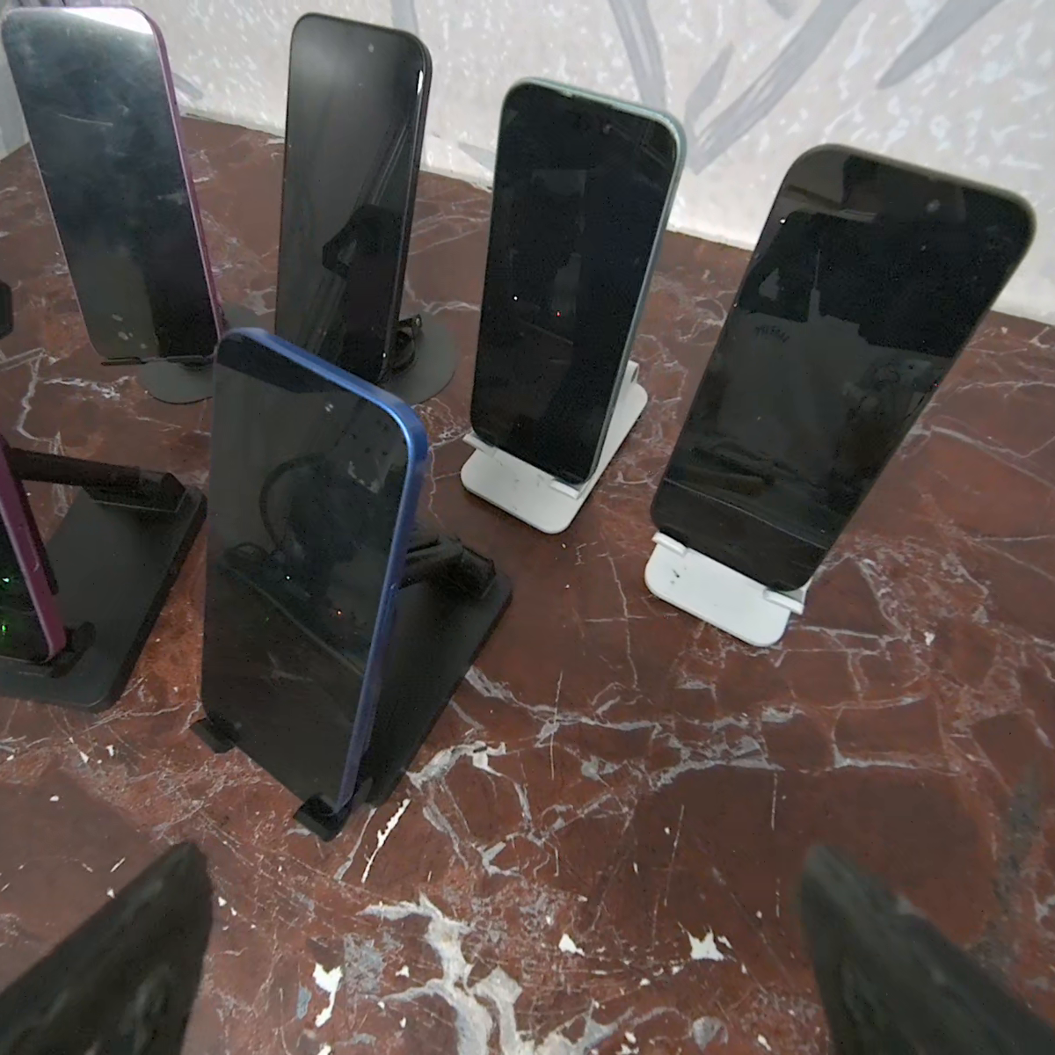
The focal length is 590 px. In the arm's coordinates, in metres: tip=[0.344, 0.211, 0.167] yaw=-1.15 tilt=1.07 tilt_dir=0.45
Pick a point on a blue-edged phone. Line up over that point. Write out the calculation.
Blue-edged phone: at (322, 452)
Where the gripper would land: (523, 932)
Gap right in the picture ≈ -0.050 m
Gap up in the picture ≈ 0.096 m
Picture right, in the arm's axes = (cos(yaw), sin(yaw)) = (cos(-1.15), sin(-1.15)) = (0.408, -0.913)
Picture up, in the arm's axes = (-sin(yaw), cos(yaw)) = (0.913, 0.408)
Move = gap right × picture right + gap up × picture up = -0.050 × (0.408, -0.913) + 0.096 × (0.913, 0.408) = (0.067, 0.085) m
New position = tip + move = (0.344, 0.211) + (0.067, 0.085) = (0.411, 0.296) m
Length of the move = √(0.067² + 0.085²) = 0.108 m
Lined up before the move (within 0.02 m)? 0.108 ≥ 0.02, so no
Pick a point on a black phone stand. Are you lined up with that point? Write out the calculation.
Black phone stand: at (451, 602)
Where the gripper would land: (523, 932)
Gap right in the picture ≈ -0.033 m
Gap up in the picture ≈ 0.124 m
Picture right, in the arm's axes = (cos(yaw), sin(yaw)) = (cos(-1.15), sin(-1.15)) = (0.408, -0.913)
Picture up, in the arm's axes = (-sin(yaw), cos(yaw)) = (0.913, 0.408)
Move = gap right × picture right + gap up × picture up = -0.033 × (0.408, -0.913) + 0.124 × (0.913, 0.408) = (0.100, 0.081) m
New position = tip + move = (0.344, 0.211) + (0.100, 0.081) = (0.444, 0.292) m
Length of the move = √(0.100² + 0.081²) = 0.129 m
Lined up (within 0.02 m)? 0.129 ≥ 0.02, so no
